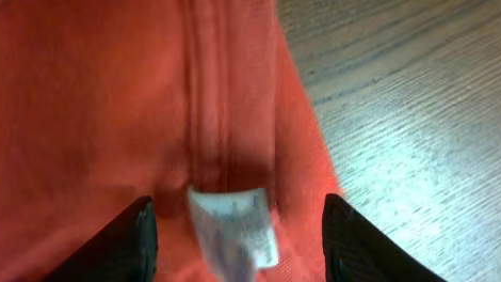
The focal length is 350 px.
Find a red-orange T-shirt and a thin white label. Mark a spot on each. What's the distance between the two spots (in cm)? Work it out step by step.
Red-orange T-shirt: at (60, 110), depth ≈ 12.7 cm
Thin white label: at (239, 229), depth ≈ 13.8 cm
Gap in the image plane ≈ 8.1 cm
Depth gap = 13.8 − 12.7 = 1.1 cm
Straight-line distance = √(gap in the image plane² + depth gap²) = √(8.1² + 1.1²) = 8.2 cm
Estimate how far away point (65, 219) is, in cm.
12.9
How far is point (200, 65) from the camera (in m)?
0.137
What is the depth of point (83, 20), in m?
0.127
